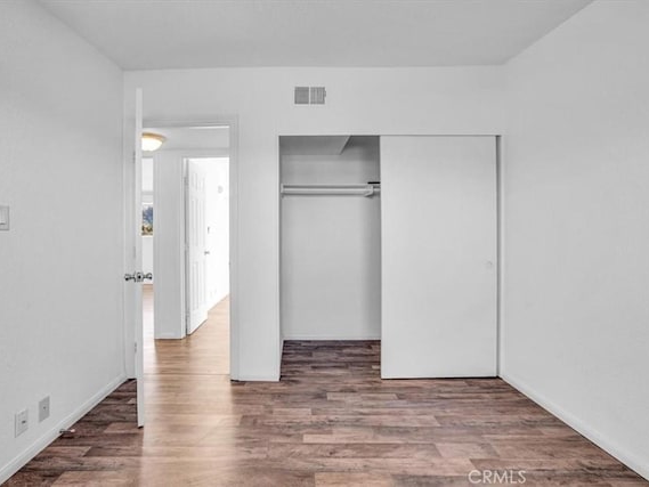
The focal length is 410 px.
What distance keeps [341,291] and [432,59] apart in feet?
8.19

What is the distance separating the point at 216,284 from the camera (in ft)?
23.2

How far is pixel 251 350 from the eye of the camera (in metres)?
3.31

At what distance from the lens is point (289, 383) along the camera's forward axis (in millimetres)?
3240

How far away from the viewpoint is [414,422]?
2572mm

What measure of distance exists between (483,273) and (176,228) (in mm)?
3257

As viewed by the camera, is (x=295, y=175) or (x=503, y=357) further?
(x=295, y=175)

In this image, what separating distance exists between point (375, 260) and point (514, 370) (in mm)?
1842

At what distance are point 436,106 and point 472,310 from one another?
1.69 metres

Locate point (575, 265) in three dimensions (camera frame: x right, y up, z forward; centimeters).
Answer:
(154, -13, 250)

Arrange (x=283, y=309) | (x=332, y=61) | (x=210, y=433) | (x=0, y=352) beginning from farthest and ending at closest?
(x=283, y=309) → (x=332, y=61) → (x=210, y=433) → (x=0, y=352)

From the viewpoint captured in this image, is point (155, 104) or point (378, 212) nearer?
point (155, 104)

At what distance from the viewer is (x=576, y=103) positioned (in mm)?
2474

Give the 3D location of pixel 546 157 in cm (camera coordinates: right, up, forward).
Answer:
(151, 58, 277)

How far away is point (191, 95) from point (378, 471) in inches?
118

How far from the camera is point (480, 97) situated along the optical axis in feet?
10.8

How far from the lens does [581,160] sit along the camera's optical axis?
245cm

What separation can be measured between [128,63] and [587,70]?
319 cm

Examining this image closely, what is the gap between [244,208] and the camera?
10.8ft

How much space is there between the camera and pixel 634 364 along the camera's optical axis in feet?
6.81

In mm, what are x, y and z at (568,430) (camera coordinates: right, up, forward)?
(1476, -1131, 2466)

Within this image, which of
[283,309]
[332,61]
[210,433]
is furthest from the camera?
[283,309]

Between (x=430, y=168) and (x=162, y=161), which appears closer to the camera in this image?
(x=430, y=168)
